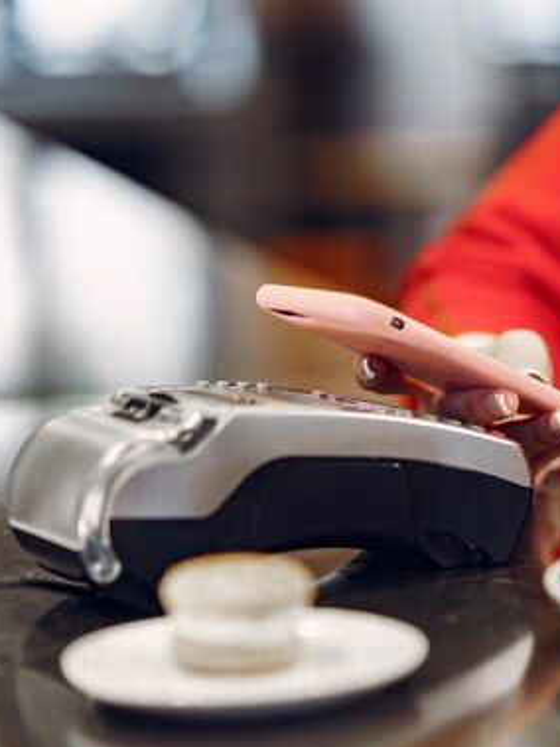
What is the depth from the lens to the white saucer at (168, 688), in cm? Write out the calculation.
Edges: (60, 674), (429, 651)
Actual size across the view ≈ 11.5 cm
Size in pixels = sqrt((429 - 60)^2 + (674 - 651)^2) = 370 px
Focal length ≈ 3030 px
Distance from the camera = focal length * actual size / size in pixels = 3030 * 11.5 / 370 = 94.2 cm
